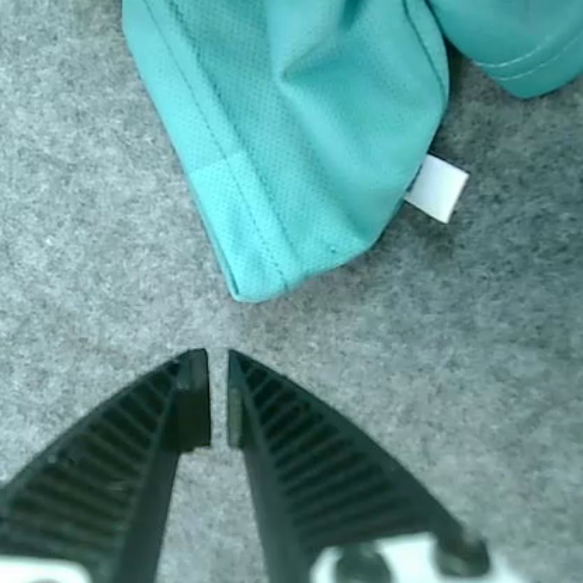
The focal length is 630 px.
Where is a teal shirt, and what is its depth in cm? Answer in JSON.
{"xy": [284, 40], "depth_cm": 15.1}
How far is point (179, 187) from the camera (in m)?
0.18
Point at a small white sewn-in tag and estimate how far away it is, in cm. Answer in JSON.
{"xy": [437, 187], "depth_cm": 16.0}
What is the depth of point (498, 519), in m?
0.19
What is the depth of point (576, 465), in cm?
18.2
